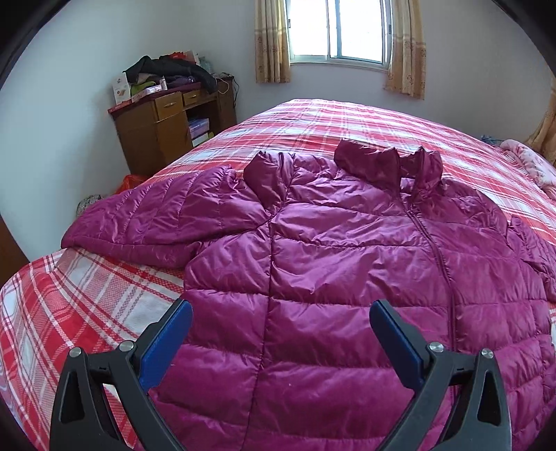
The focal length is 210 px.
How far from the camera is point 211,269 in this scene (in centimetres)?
16.0

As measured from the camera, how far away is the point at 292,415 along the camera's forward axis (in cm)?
9.2

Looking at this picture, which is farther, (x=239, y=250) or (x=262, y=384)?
(x=239, y=250)

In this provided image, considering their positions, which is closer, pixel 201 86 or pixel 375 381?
pixel 375 381

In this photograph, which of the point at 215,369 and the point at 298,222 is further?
the point at 298,222

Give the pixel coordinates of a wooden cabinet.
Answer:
[166,125]

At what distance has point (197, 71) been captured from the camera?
50.66 inches

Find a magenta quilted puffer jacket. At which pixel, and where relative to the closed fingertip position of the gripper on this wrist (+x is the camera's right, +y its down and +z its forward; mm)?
[330, 250], offset (45, -25, 55)

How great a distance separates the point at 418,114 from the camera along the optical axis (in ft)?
4.690

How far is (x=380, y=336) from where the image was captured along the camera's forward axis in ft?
0.293

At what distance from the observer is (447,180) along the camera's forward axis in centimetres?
27.6

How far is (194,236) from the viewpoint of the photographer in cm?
19.1

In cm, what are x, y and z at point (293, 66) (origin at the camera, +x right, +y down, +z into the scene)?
(13.1, -164.9, 153.9)

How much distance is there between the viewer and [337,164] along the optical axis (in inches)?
12.27

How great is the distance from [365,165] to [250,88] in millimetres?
2130

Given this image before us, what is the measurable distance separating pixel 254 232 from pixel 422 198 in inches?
9.12

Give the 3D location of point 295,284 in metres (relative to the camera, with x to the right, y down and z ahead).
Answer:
(0.012, 0.034, 0.156)

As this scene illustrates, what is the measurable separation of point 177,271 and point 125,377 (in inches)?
5.80

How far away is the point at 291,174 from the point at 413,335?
9.05 inches
